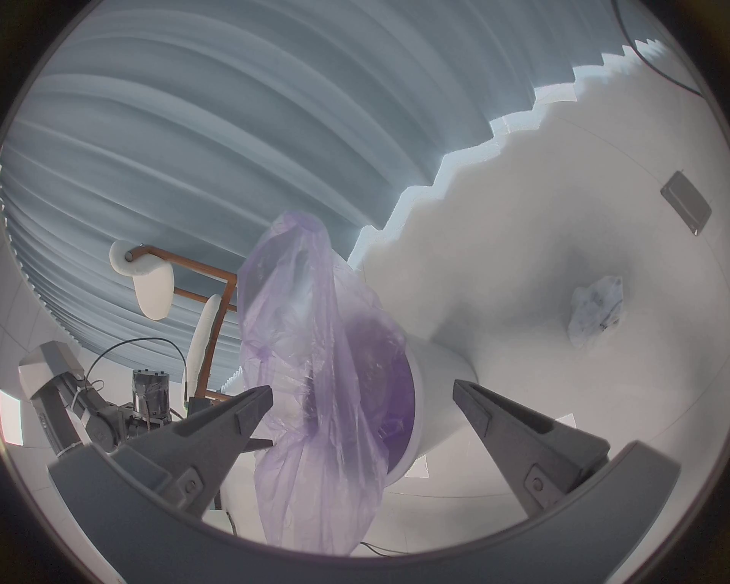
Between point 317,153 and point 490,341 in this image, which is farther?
point 317,153

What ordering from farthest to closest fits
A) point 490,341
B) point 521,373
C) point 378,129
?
point 378,129, point 490,341, point 521,373

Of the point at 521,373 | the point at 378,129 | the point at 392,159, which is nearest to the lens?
the point at 521,373

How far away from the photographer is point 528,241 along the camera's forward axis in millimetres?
318

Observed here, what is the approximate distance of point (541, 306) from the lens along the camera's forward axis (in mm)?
271

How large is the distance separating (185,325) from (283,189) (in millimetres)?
1041

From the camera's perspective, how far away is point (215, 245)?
619 millimetres

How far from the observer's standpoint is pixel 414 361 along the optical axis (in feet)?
0.567

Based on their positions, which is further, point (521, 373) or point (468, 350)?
point (468, 350)

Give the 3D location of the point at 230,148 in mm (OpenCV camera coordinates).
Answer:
(-369, -395, 403)

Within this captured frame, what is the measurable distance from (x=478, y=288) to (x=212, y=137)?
0.770 meters

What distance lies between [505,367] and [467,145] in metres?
0.606

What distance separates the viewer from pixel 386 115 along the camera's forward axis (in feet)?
1.252

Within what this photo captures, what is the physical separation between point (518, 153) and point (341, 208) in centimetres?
55.1

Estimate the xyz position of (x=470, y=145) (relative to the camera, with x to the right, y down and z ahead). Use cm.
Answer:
(32.2, -43.9, 46.2)

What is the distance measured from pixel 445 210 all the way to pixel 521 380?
1.499ft

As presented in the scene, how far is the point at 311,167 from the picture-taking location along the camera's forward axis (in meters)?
0.453

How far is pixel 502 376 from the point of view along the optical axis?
28.7 cm

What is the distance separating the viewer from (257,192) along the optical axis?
49.8cm

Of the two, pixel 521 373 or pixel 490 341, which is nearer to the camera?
pixel 521 373

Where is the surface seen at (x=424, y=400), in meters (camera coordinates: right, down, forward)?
(0.052, 0.093, 0.151)

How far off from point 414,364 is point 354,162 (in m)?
0.574

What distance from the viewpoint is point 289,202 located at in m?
0.562
